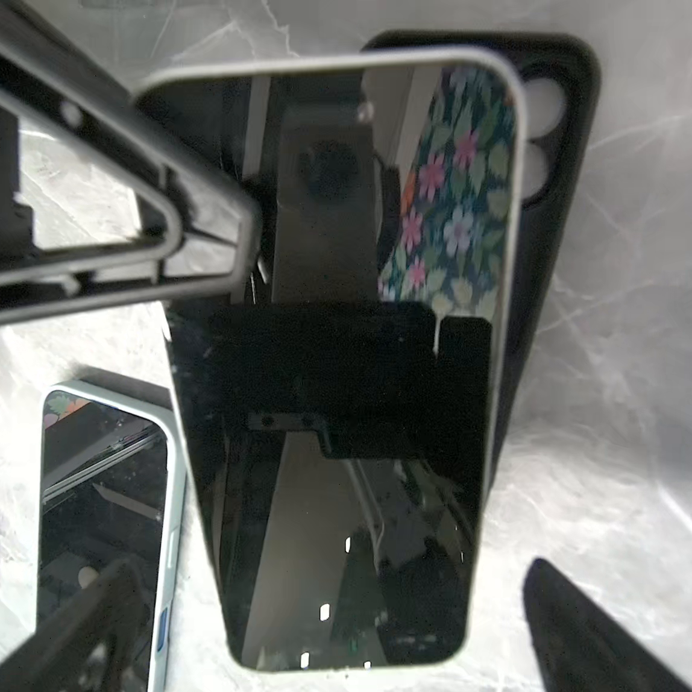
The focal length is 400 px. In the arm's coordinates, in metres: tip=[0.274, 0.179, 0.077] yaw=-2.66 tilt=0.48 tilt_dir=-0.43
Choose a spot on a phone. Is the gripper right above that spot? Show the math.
Phone: pixel (113, 456)
Going straight down, the gripper lands at: (372, 471)
Offset right in the picture ≈ -0.114 m
Offset up in the picture ≈ -0.002 m
Picture right, in the arm's axes = (cos(yaw), sin(yaw)) = (cos(-2.66), sin(-2.66)) = (-0.886, -0.463)
Picture up, in the arm's axes = (-sin(yaw), cos(yaw)) = (0.463, -0.886)
Move = offset right × picture right + offset up × picture up = -0.114 × (-0.886, -0.463) + (-0.002) × (0.463, -0.886) = (0.100, 0.055) m
Goal = tip + move = (0.274, 0.179) + (0.100, 0.055) = (0.374, 0.234) m
Length of the move = √(0.100² + 0.055²) = 0.114 m
Lined up (within 0.02 m)? 0.114 ≥ 0.02, so no
